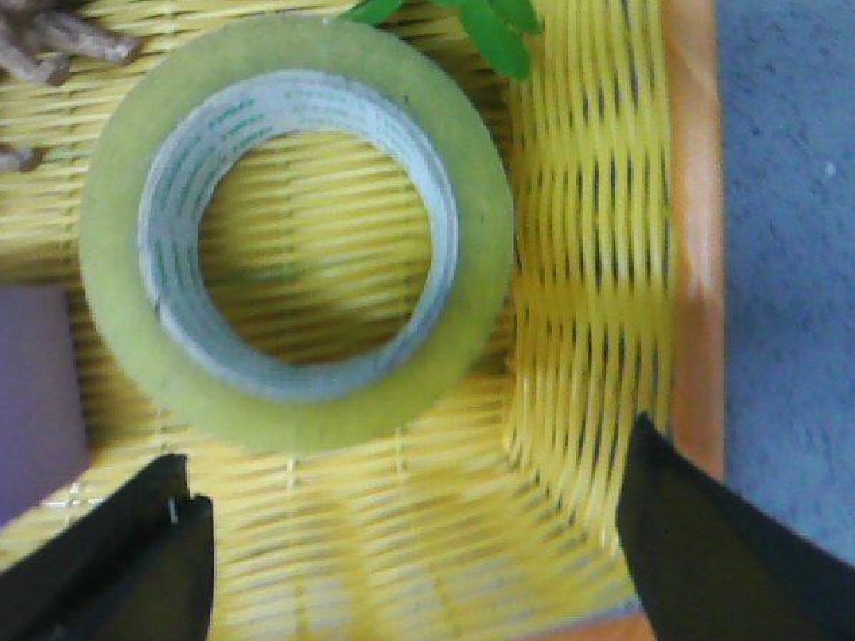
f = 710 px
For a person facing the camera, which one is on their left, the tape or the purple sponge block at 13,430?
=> The tape
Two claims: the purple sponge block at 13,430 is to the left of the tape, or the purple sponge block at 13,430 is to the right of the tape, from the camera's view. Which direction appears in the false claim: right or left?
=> Right
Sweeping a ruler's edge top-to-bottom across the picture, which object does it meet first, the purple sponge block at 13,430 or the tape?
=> The tape
